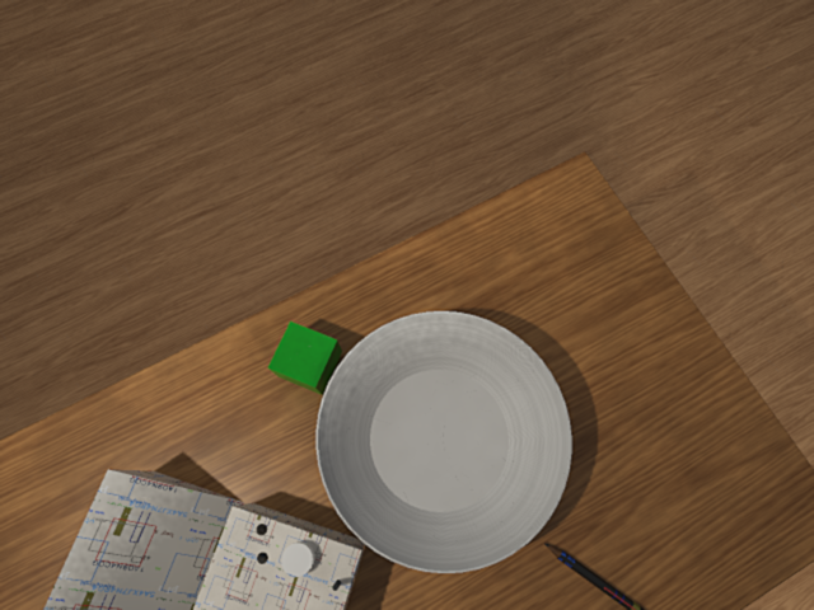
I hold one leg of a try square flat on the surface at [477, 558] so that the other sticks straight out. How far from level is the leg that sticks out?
about 28 degrees

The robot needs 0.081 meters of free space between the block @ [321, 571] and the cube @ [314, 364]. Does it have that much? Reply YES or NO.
YES

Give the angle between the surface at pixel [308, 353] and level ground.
about 0 degrees

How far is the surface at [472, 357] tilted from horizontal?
about 52 degrees

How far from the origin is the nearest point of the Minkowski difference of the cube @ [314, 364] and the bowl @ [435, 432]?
about 0.019 meters

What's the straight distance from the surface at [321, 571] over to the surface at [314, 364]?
about 0.200 meters

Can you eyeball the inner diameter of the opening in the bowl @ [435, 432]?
about 0.251 meters

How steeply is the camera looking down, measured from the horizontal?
about 73 degrees

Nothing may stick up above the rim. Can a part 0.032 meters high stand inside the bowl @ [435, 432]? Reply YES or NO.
YES

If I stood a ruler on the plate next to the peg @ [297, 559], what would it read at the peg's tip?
about 0.014 meters

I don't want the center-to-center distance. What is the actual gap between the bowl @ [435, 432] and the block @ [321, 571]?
about 0.006 meters

